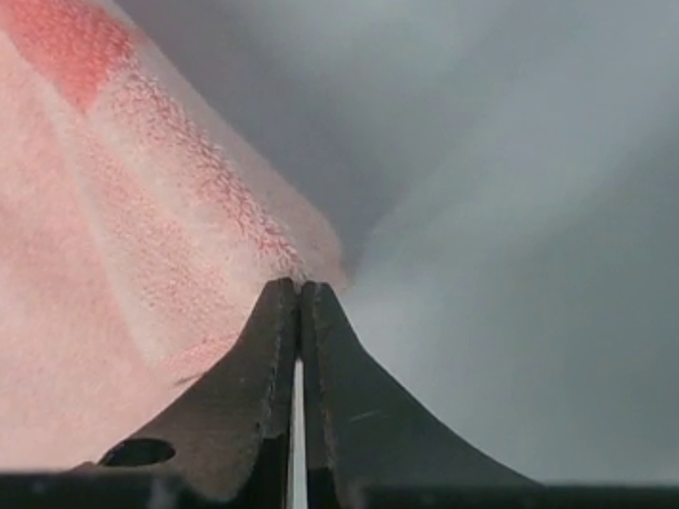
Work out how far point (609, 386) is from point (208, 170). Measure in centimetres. ~13.4 centimeters.
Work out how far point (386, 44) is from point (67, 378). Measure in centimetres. ~15.0 centimeters.
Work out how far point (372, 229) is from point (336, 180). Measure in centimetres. ~2.0 centimeters.
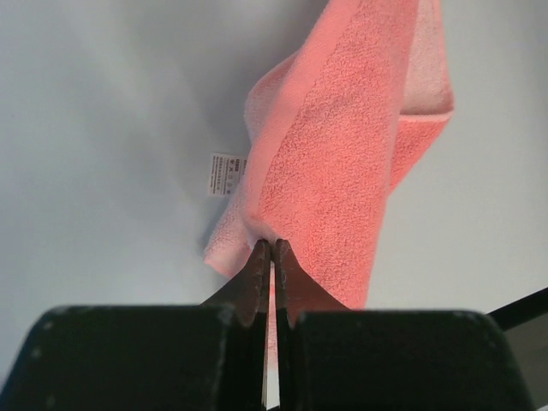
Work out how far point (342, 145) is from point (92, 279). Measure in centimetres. ~18.8 centimeters.
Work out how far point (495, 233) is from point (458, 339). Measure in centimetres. ~29.6 centimeters.
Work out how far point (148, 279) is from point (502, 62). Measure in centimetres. ~29.2 centimeters.
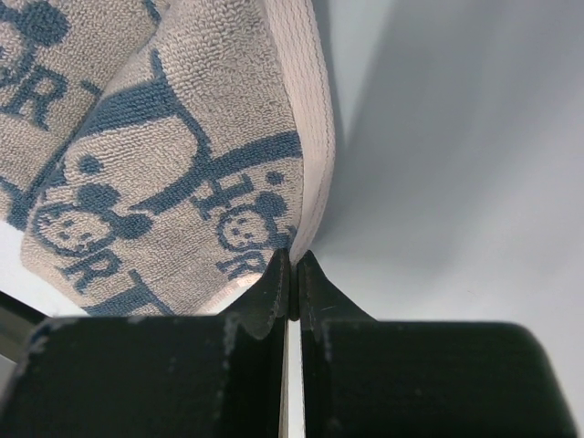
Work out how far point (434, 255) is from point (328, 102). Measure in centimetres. ~8.3 centimeters.
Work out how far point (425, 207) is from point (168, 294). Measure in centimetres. ~14.0 centimeters.
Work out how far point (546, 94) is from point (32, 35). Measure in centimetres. ~19.2 centimeters.
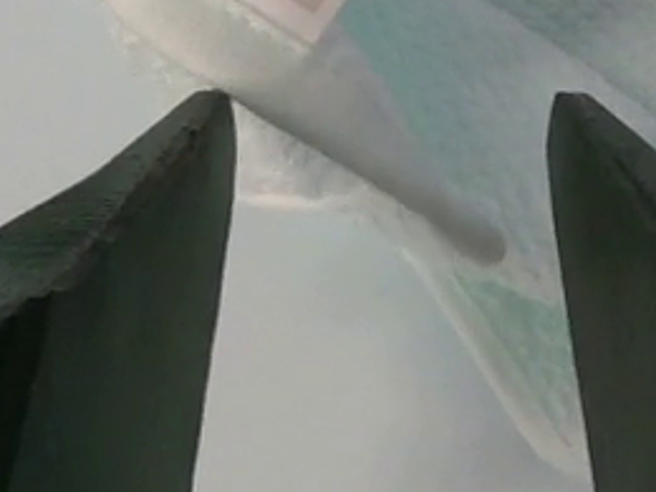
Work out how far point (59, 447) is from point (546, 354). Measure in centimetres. ~13.4 centimeters.
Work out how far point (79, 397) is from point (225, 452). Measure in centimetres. ~14.8 centimeters.
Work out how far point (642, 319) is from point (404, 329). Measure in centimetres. ~13.1 centimeters.
